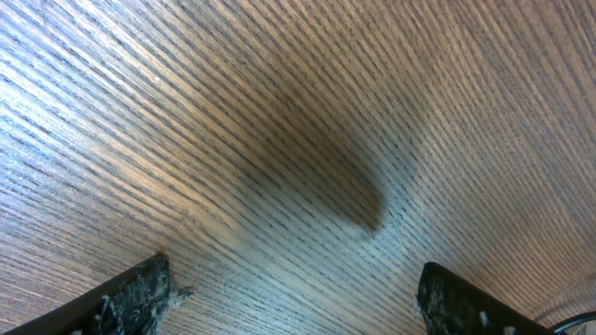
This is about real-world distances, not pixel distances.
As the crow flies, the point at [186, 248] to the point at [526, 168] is 12.2 centimeters.
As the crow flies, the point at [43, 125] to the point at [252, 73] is 5.3 centimeters.
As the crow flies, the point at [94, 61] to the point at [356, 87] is 6.6 centimeters.
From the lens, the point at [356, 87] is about 8.5 centimeters away.
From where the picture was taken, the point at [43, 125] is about 7.3 centimeters away.
